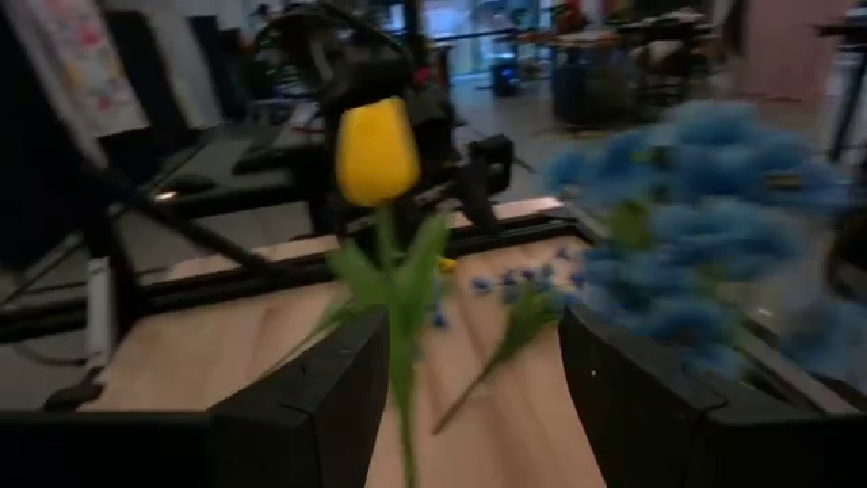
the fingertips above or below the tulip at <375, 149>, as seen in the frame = below
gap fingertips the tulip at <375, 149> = 132 millimeters
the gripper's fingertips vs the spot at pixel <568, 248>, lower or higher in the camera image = lower
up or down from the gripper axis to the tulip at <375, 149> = up
